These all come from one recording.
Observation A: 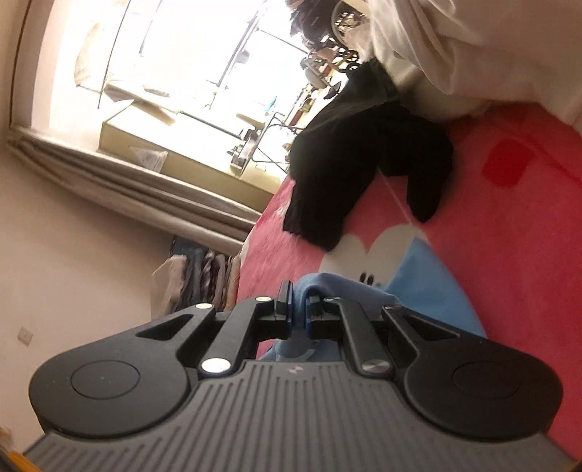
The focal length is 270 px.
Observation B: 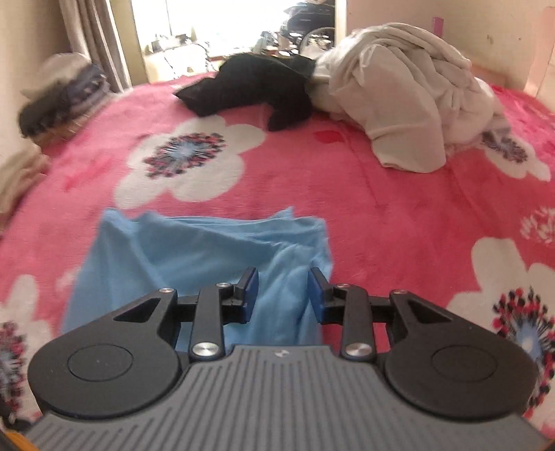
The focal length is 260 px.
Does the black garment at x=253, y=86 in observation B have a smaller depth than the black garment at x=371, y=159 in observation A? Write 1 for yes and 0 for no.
0

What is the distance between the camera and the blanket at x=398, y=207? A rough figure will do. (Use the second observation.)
0.26 m

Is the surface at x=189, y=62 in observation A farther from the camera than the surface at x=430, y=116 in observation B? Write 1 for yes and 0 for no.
1

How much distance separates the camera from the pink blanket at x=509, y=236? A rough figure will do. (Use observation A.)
0.13 m

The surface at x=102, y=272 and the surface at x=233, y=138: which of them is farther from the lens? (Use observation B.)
The surface at x=233, y=138

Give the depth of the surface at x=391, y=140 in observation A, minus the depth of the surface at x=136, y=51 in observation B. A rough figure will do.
-1.23 m

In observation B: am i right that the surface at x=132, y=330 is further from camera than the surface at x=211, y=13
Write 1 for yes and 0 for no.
0

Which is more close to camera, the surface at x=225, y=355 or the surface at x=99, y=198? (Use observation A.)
The surface at x=225, y=355

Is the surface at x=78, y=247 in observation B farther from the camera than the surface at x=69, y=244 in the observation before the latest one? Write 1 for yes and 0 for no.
0

